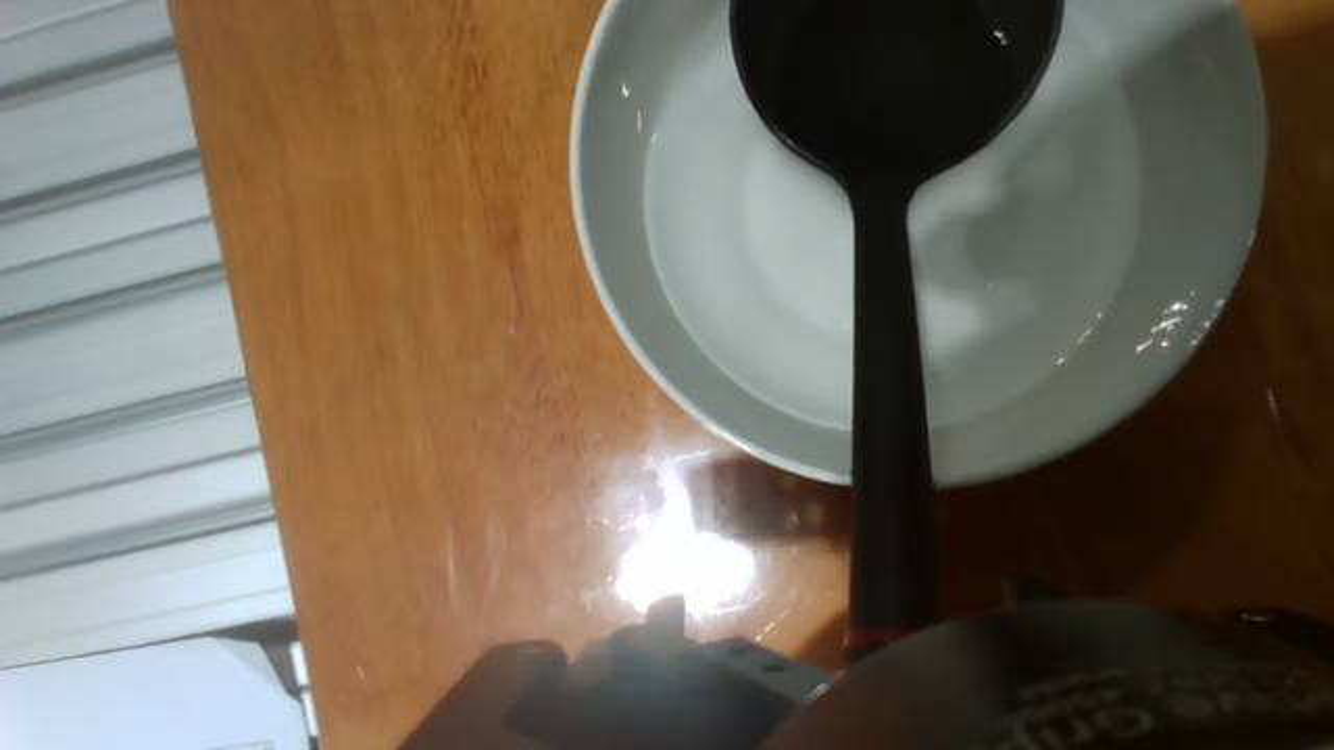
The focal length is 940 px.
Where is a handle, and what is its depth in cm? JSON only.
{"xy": [891, 603], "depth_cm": 21.1}
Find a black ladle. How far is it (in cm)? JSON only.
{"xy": [891, 82], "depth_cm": 29.5}
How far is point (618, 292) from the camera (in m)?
0.261
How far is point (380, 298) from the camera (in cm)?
34.8
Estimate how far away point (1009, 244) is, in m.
0.305
